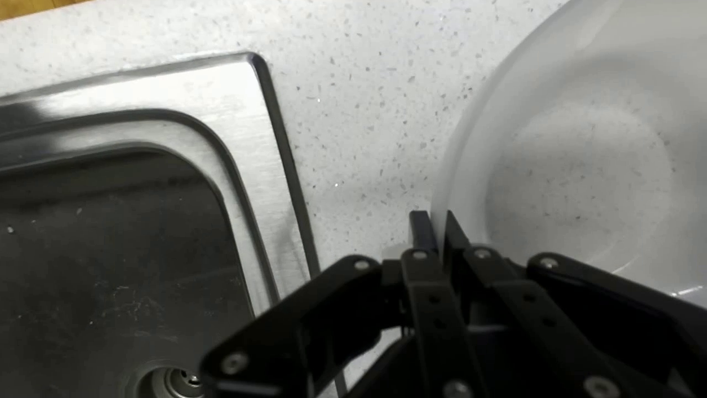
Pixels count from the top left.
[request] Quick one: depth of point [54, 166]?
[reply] about 25.0 cm
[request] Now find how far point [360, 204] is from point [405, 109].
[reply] about 6.2 cm
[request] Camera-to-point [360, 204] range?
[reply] about 24.4 cm
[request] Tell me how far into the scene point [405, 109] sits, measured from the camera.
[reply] about 22.7 cm
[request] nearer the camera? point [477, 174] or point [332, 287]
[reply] point [332, 287]
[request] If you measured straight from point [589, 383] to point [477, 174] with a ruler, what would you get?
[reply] about 16.7 cm
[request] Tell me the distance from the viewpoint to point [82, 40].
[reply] about 22.6 cm
